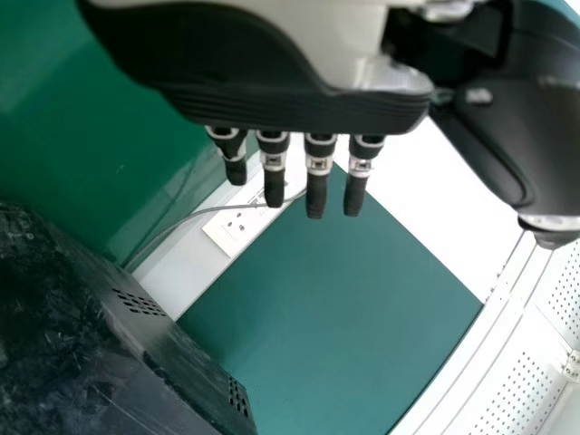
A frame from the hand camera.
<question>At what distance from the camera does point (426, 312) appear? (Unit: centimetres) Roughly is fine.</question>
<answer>58 centimetres</answer>
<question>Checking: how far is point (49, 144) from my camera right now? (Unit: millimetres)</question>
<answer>201 millimetres</answer>
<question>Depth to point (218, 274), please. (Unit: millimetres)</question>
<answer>529 millimetres</answer>
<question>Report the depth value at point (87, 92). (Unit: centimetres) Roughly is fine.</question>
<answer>20 centimetres</answer>
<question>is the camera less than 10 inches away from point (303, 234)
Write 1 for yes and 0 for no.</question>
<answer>0</answer>
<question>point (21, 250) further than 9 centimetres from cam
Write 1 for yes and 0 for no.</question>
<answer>1</answer>
